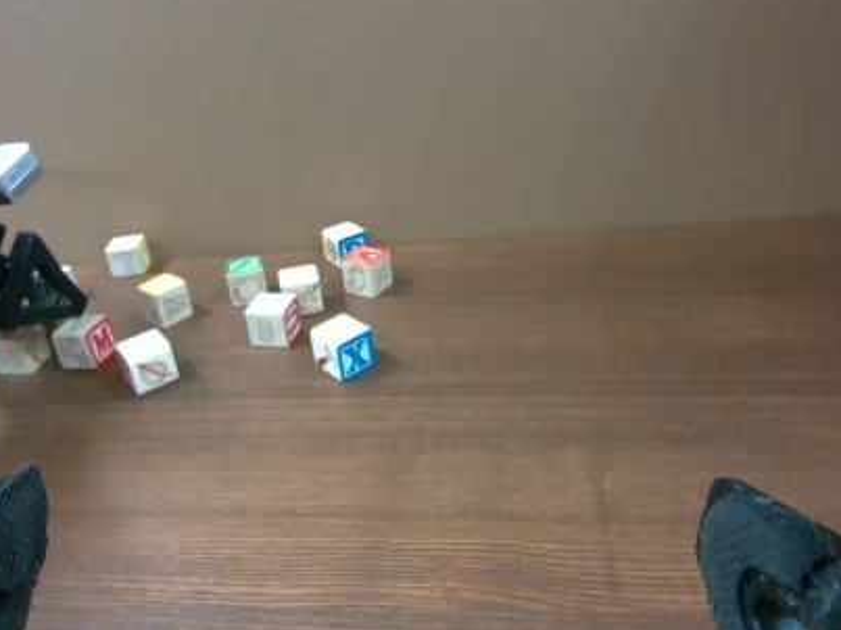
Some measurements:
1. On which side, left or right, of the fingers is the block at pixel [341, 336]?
Left.
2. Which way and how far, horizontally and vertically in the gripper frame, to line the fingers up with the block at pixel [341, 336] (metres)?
Left 0.02 metres and down 0.16 metres.
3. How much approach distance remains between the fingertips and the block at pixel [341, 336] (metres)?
~0.31 metres.
